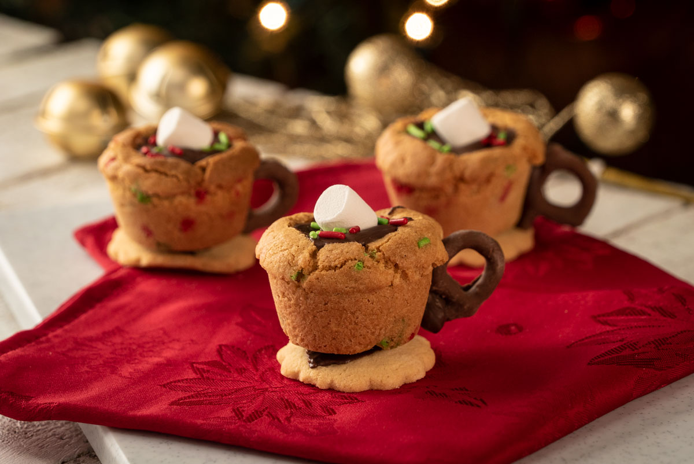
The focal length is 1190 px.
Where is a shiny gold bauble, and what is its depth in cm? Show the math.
Location: (179, 80)
Edges: (129, 89), (228, 72)
Apparent size = √((228 − 129)² + (89 − 72)²) = 100 px
Real size ≈ 3.7 cm
Distance = focal length × real size / apparent size = 1190 × 3.7 / 100 = 44.0 cm
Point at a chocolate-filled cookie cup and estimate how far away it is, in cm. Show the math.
Location: (366, 280)
Edges: (273, 290), (502, 267)
Apparent size = √((502 − 273)² + (290 − 267)²) = 230 px
Real size ≈ 5.1 cm
Distance = focal length × real size / apparent size = 1190 × 5.1 / 230 = 26.4 cm
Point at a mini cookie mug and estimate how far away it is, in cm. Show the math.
Location: (482, 180)
Edges: (377, 162), (594, 197)
Apparent size = √((594 − 377)² + (197 − 162)²) = 220 px
Real size ≈ 6.0 cm
Distance = focal length × real size / apparent size = 1190 × 6.0 / 220 = 32.5 cm
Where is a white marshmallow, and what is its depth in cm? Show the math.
Location: (343, 209)
Edges: (316, 203), (377, 217)
Apparent size = √((377 − 316)² + (217 − 203)²) = 63 px
Real size ≈ 1.4 cm
Distance = focal length × real size / apparent size = 1190 × 1.4 / 63 = 26.4 cm
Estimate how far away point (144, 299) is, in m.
0.312
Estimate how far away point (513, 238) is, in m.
0.338
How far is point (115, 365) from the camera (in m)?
0.281
